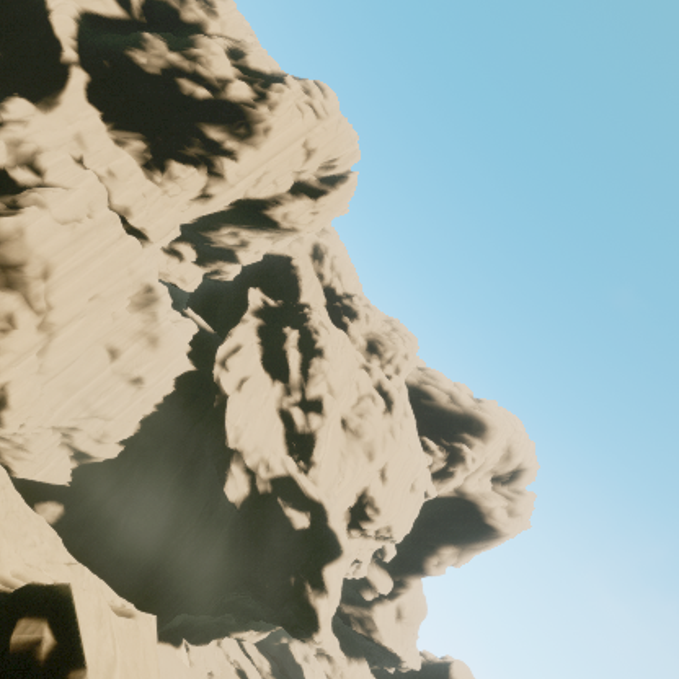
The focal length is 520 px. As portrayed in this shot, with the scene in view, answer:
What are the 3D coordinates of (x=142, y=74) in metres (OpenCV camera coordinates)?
(-13.05, -17.54, 31.72)

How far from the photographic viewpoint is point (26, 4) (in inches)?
1160

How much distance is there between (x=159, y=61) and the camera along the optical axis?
3200 centimetres

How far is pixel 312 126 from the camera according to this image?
124ft

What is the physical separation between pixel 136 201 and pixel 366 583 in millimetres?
66058

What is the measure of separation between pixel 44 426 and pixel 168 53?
25604 mm

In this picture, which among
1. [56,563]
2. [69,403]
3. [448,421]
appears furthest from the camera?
[448,421]

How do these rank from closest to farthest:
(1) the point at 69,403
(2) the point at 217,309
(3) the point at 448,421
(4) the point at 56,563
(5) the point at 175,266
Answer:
1. (4) the point at 56,563
2. (1) the point at 69,403
3. (5) the point at 175,266
4. (2) the point at 217,309
5. (3) the point at 448,421

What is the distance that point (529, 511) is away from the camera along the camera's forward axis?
8059 centimetres

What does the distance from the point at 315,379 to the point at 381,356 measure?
1451 cm

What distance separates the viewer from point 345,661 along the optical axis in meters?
78.4

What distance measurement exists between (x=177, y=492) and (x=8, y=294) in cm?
1862

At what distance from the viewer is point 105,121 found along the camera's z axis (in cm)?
3136

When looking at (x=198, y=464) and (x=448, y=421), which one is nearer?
(x=198, y=464)

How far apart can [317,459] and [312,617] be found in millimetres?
10845

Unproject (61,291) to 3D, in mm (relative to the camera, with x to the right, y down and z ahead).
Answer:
(-15457, -2694, 27069)

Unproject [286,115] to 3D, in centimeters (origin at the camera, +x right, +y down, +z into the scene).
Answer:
(-390, -1596, 3545)

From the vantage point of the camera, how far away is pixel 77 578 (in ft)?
54.4

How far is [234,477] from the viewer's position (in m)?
37.9

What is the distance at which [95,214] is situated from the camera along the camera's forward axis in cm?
2768

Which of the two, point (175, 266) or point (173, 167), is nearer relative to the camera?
point (173, 167)

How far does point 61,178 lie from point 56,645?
92.9 feet

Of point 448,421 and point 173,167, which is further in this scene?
point 448,421
